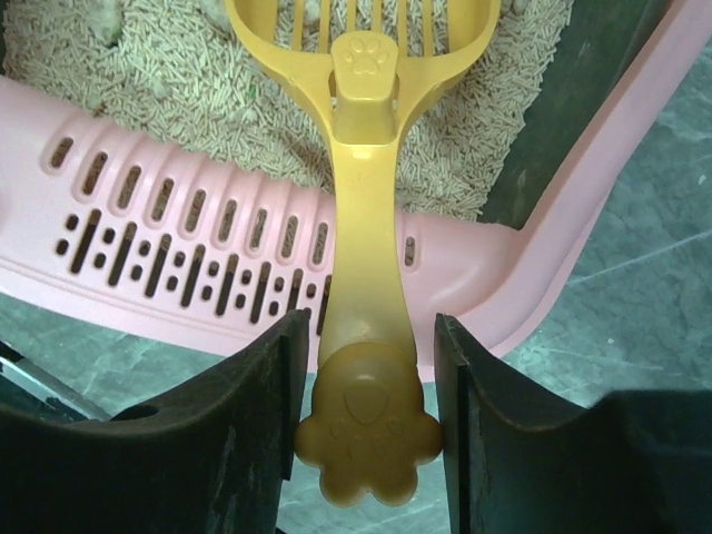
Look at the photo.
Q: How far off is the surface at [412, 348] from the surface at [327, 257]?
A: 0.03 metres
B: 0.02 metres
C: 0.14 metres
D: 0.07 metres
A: D
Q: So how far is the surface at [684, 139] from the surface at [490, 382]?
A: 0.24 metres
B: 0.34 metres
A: A
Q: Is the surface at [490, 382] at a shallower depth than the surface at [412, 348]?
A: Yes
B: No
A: A
